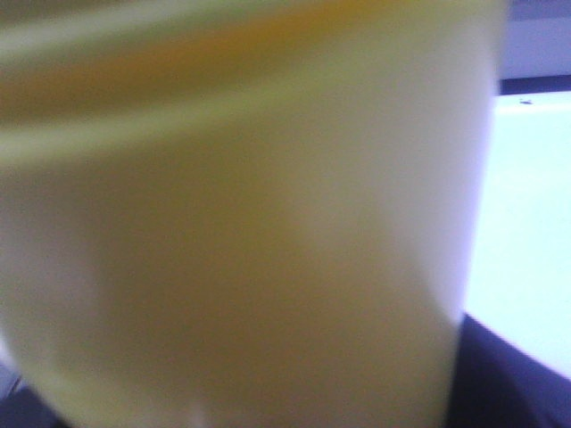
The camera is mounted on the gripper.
**Question:** Camera-to-point (338, 111) range?
(a) 0.371 metres
(b) 0.209 metres
**Answer:** b

**Question:** Out of point (235, 219) and point (247, 295), which is closer in?
(a) point (247, 295)
(b) point (235, 219)
**Answer:** a

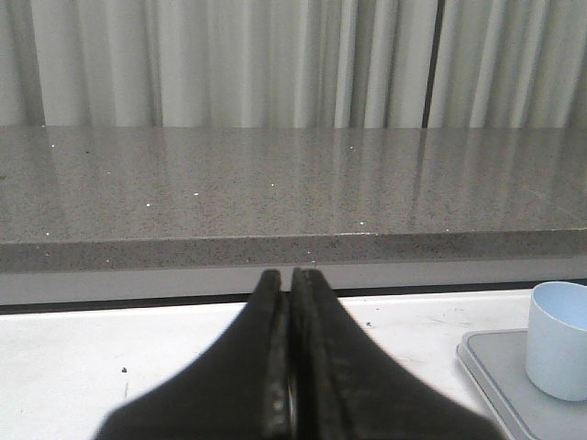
**Question:** Camera-to-point (46, 24) range?
(a) 1.018 metres
(b) 1.822 metres
**Answer:** a

**Question:** Out of point (384, 341) and point (346, 47), which is closer in?
(a) point (384, 341)
(b) point (346, 47)
**Answer:** a

